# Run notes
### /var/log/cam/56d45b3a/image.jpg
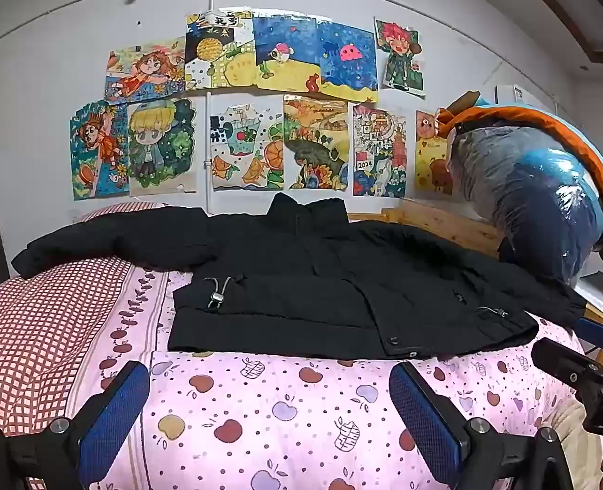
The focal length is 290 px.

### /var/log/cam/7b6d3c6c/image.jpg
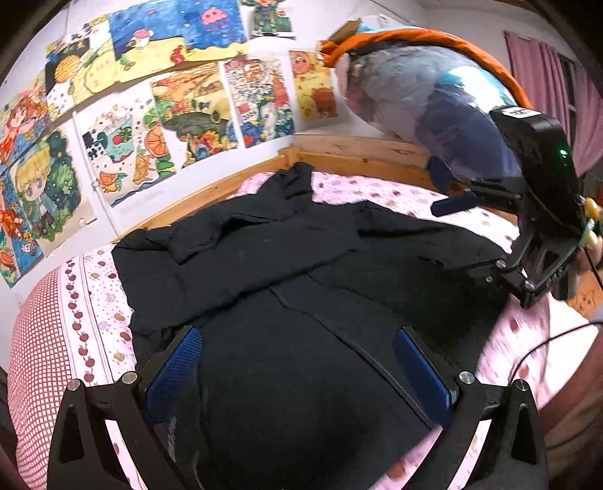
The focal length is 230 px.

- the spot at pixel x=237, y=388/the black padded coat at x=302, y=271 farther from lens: black padded coat at x=302, y=271
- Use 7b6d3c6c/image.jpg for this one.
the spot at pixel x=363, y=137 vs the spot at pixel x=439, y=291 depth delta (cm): 39.6
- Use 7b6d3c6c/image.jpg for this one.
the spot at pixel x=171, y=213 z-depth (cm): 65.8
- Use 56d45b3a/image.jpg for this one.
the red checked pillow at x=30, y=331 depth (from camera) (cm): 18.7
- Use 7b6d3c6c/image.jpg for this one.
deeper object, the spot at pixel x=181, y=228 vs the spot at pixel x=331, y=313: spot at pixel x=181, y=228
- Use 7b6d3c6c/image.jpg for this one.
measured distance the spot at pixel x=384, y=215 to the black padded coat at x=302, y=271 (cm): 18.7
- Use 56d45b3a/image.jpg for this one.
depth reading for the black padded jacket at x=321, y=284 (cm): 31.3
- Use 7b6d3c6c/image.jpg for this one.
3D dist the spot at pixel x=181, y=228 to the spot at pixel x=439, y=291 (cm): 44.0
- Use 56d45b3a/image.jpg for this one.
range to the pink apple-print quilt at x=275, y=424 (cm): 16.0
